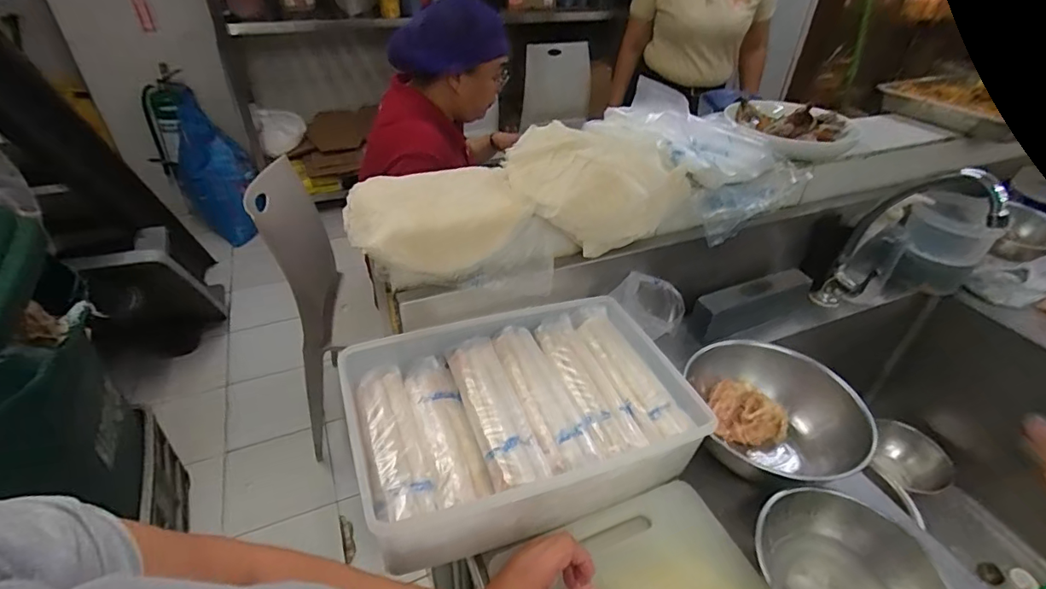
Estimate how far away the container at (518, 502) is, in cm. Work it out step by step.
Edge pixels: (360, 500), (711, 412)
Physical size ≈ 43.9 cm
Size in the image = √((711 - 360)² + (500 - 412)²) = 362 px
Focal length ≈ 500 px
Depth = focal length · physical size / size in the image = 500 · 43.9 / 362 = 60.6 cm
